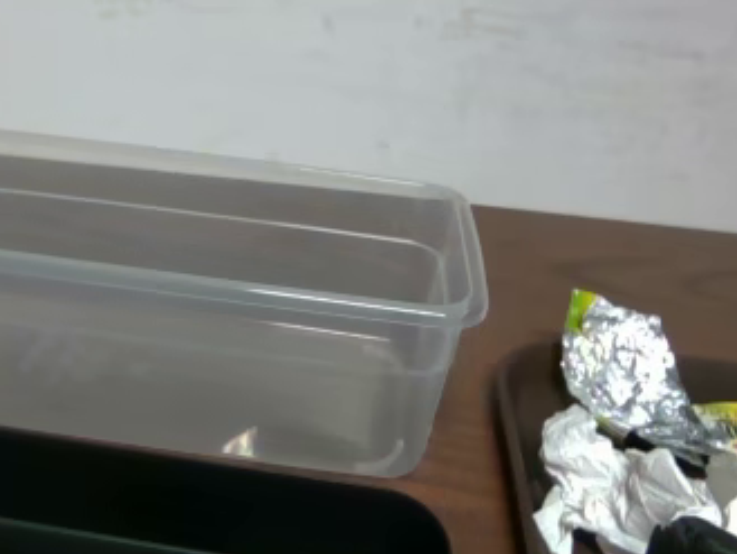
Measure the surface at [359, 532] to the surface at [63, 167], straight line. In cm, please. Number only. 25.3
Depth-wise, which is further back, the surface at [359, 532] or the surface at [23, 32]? surface at [23, 32]
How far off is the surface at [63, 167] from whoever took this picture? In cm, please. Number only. 38.7
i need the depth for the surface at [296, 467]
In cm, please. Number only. 33.3
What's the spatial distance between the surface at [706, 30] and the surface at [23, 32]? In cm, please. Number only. 52.2
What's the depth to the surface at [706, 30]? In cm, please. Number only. 56.7
